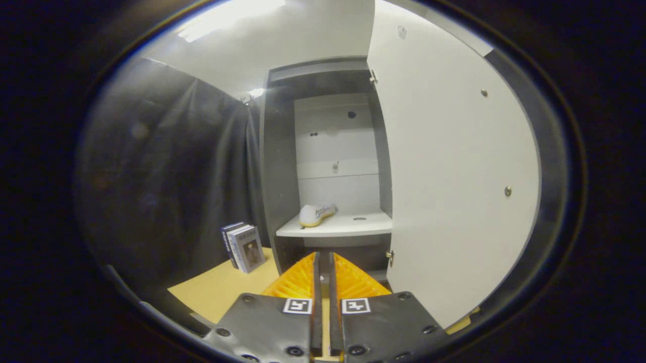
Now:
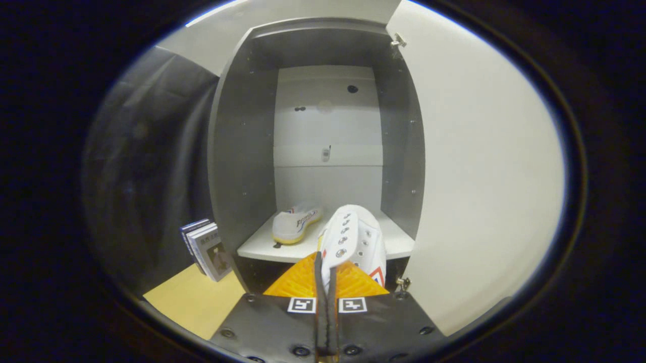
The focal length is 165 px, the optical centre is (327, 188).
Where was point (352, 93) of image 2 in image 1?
[351, 118]
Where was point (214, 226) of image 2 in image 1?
[249, 226]
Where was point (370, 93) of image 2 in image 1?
[365, 117]
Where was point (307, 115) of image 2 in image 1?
[319, 138]
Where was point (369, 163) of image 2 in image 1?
[368, 172]
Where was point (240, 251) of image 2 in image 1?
[278, 232]
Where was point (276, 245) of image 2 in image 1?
[302, 227]
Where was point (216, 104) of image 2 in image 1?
[260, 138]
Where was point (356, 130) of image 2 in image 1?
[356, 148]
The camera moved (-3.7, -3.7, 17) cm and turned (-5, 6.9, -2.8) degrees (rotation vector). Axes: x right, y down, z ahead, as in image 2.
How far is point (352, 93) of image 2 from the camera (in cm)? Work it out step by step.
Match in image 1: (351, 118)
Lens distortion: too large to triangulate
Depth ~ 45.5 cm
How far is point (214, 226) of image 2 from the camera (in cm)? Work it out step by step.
Match in image 1: (249, 226)
Lens distortion: too large to triangulate
Depth ~ 50.2 cm
